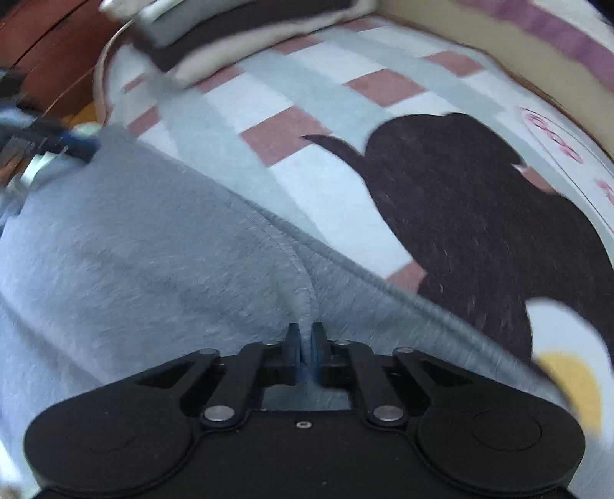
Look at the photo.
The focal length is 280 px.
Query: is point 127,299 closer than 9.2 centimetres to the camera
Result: nope
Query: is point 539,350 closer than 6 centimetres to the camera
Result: nope
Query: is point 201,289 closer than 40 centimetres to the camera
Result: yep
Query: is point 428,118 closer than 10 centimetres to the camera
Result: nope
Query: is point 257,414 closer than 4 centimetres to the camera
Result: nope
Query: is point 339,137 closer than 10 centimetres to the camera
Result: nope
